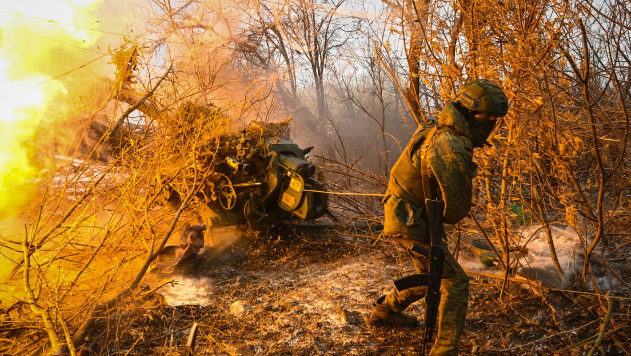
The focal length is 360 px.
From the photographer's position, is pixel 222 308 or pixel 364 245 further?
pixel 364 245

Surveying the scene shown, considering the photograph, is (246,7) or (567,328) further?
(246,7)

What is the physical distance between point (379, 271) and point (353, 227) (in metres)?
1.46

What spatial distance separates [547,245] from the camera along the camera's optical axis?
13.1ft

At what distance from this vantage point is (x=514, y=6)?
3154 millimetres

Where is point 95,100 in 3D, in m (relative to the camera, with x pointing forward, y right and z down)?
(4.71, -2.88, -1.01)

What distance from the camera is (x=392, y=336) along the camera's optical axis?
3.19m

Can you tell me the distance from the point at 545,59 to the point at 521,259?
85.1 inches

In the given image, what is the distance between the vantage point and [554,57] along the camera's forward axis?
127 inches

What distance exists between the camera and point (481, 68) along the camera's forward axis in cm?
337

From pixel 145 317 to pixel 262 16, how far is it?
10835 mm

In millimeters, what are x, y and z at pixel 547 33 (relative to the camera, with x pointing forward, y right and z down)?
(3049, 1965, -1221)

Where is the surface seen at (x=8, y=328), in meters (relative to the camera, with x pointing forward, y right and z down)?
(3.00, -2.56, 1.25)

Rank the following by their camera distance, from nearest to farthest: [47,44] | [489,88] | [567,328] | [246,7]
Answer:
[489,88]
[567,328]
[47,44]
[246,7]

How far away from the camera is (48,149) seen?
6.36 meters

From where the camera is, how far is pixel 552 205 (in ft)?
10.9

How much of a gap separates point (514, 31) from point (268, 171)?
359cm

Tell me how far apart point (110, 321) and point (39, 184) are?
3.84 m

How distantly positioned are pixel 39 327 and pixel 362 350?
2.62m

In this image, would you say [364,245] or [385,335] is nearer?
[385,335]

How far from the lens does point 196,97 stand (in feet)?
19.2

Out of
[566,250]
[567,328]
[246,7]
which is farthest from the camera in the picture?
[246,7]

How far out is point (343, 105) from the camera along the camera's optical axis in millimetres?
15969
